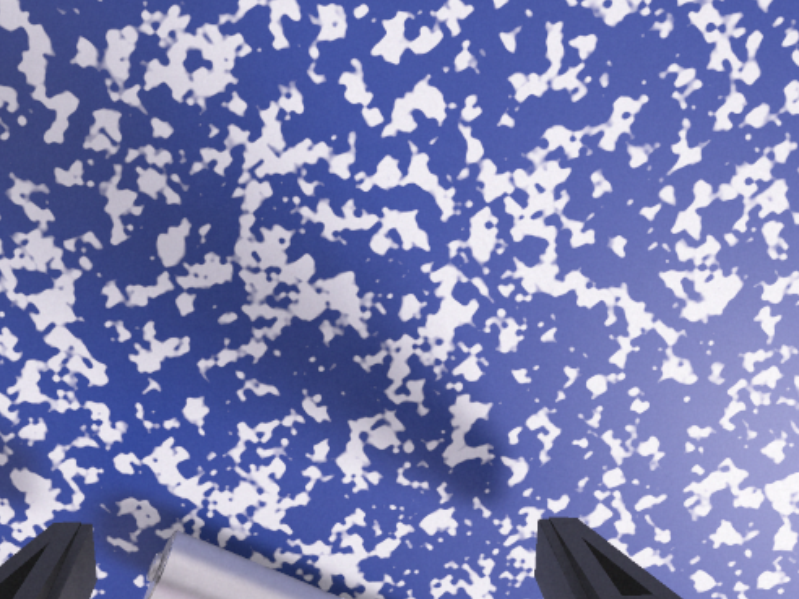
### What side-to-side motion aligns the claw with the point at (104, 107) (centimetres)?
My estimate is 3.3 centimetres left.

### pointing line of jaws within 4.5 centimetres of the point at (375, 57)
no

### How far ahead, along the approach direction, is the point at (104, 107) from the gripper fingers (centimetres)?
Around 1.3 centimetres to go.

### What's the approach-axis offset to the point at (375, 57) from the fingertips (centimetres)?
About 1.2 centimetres.

